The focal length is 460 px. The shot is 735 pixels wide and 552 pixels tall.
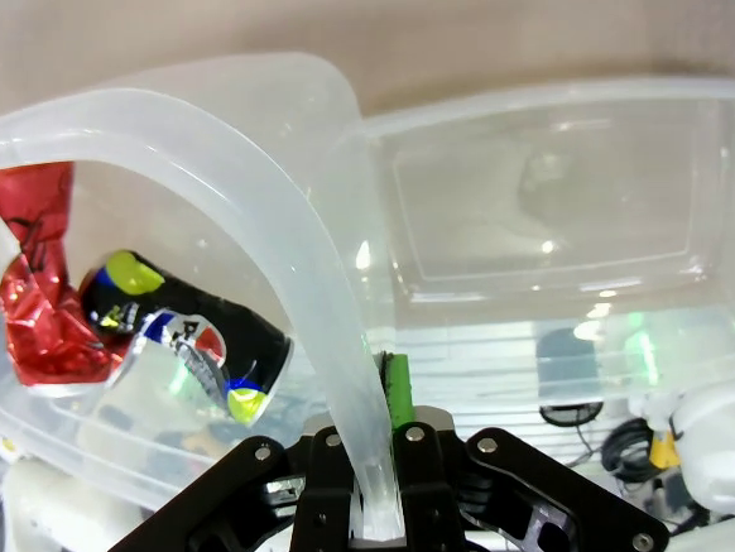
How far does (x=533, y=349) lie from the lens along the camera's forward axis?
40.6 centimetres

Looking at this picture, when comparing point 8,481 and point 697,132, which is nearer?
point 697,132

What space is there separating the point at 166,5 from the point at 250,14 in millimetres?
77

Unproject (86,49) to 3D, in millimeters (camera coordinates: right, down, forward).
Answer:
(-253, -205, 324)

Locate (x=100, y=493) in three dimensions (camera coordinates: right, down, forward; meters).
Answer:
(-0.352, 0.285, 0.485)

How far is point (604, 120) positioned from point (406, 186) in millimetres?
155

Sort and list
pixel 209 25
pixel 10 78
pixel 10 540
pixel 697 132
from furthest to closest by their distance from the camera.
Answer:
pixel 10 540, pixel 10 78, pixel 209 25, pixel 697 132

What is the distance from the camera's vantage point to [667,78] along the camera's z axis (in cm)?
24.7

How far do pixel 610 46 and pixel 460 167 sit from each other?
0.14m

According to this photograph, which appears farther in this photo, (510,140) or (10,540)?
(10,540)

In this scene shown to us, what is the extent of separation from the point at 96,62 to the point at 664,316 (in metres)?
0.56

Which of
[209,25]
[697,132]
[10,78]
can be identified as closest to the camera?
[697,132]

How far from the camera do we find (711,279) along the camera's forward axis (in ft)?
1.05

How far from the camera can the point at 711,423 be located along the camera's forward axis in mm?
347

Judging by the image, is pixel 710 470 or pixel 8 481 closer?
pixel 710 470

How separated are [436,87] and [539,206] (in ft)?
0.38

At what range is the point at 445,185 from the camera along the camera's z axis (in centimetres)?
33.5

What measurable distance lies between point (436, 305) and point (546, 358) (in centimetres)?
12.3

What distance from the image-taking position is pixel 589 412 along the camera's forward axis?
0.52 m

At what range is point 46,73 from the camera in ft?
1.13

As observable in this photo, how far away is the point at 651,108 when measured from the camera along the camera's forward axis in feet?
0.86

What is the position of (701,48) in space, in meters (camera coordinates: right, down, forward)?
(0.230, -0.157, 0.227)

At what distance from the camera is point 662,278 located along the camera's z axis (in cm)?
33.2
